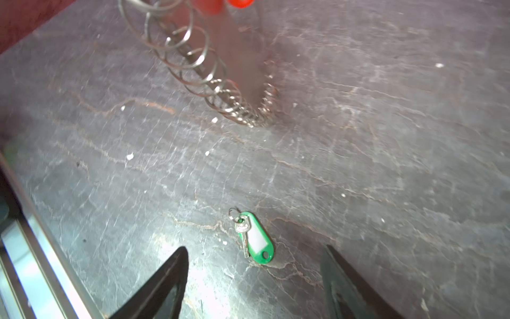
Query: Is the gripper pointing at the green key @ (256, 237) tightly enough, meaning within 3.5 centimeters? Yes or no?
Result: No
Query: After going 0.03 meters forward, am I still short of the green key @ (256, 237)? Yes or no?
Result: Yes
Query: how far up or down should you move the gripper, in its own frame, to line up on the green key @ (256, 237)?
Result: 5.8 centimeters down
